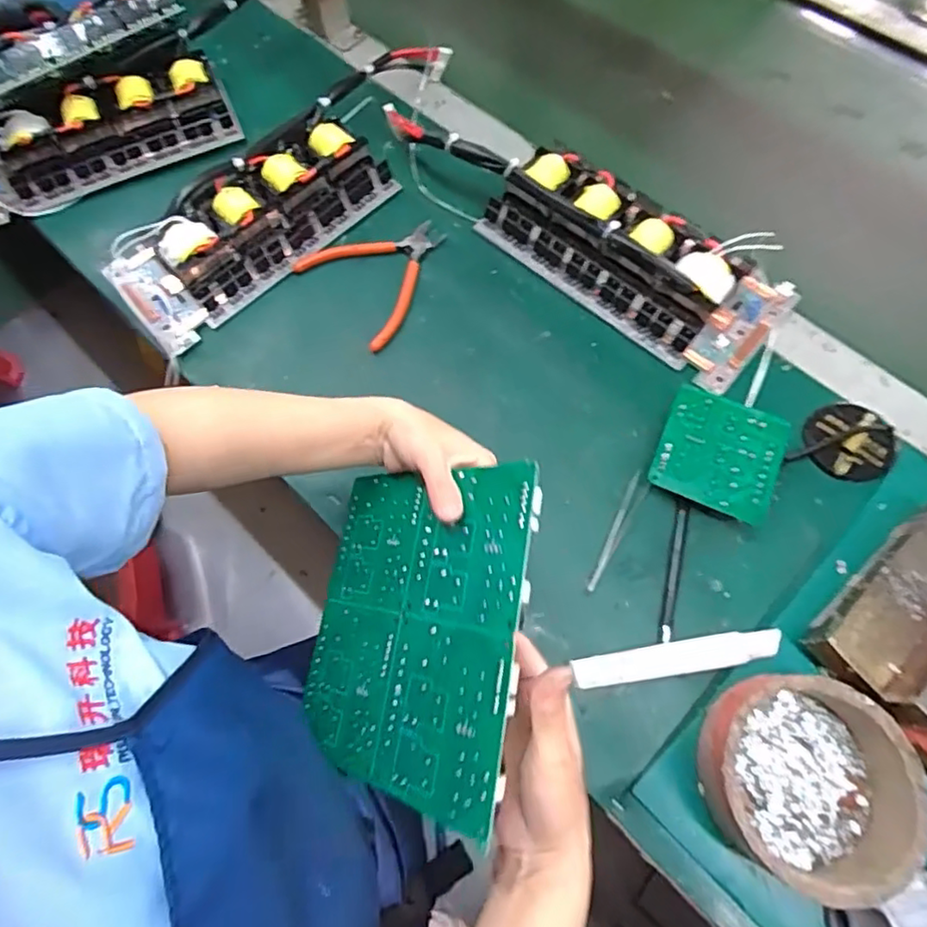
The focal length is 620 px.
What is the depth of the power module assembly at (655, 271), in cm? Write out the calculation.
Edge pixels: (507, 171), (763, 346)
True size across the view ≈ 29.3 cm
Apparent size = sqrt((763 - 507)^2 + (346 - 171)^2) = 310 px
Distance = focal length * true size / apparent size = 620 * 29.3 / 310 = 58.6 cm
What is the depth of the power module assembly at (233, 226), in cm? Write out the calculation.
Edge pixels: (131, 314), (366, 141)
True size across the view ≈ 29.1 cm
Apparent size = sqrt((366 - 131)^2 + (314 - 141)^2) = 292 px
Distance = focal length * true size / apparent size = 620 * 29.1 / 292 = 61.8 cm
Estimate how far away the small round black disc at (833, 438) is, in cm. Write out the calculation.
Edge pixels: (784, 457), (896, 457)
True size across the view ≈ 9.4 cm
Apparent size = 896 - 784 = 112 px
Distance = focal length * true size / apparent size = 620 * 9.4 / 112 = 52.0 cm
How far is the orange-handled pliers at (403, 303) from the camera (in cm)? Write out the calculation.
Edge pixels: (292, 270), (444, 236)
True size across the view ≈ 15.4 cm
Apparent size = sqrt((444 - 292)^2 + (270 - 236)^2) = 156 px
Distance = focal length * true size / apparent size = 620 * 15.4 / 156 = 61.2 cm
